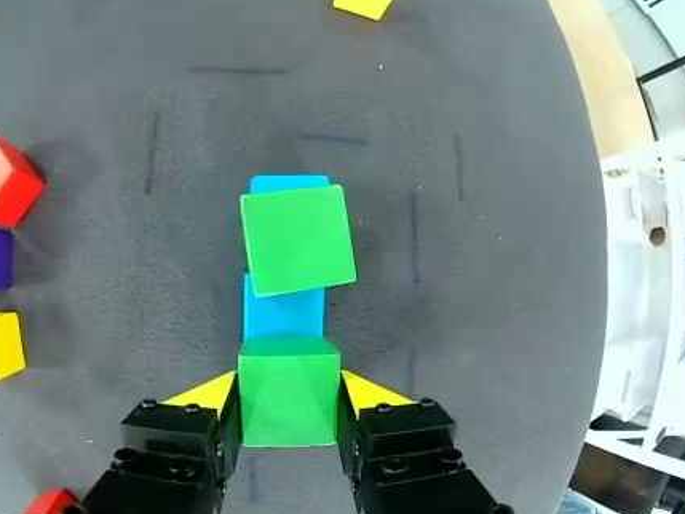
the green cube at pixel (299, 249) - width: 3 cm
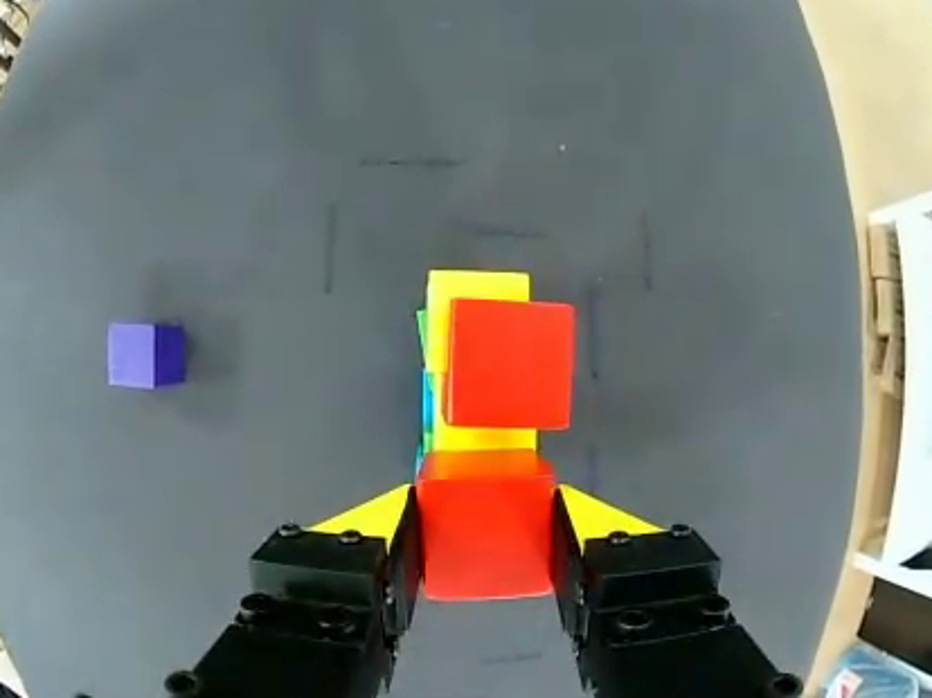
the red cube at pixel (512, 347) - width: 3 cm
